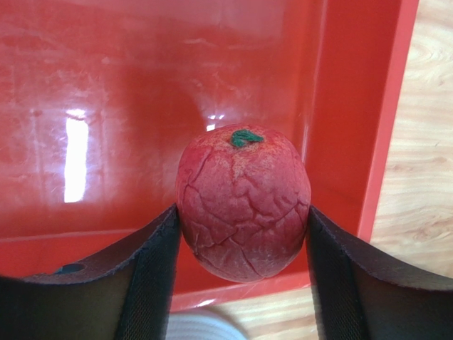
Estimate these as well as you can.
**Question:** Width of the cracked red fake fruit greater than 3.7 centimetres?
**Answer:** yes

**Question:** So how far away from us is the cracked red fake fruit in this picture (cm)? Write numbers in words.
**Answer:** twelve centimetres

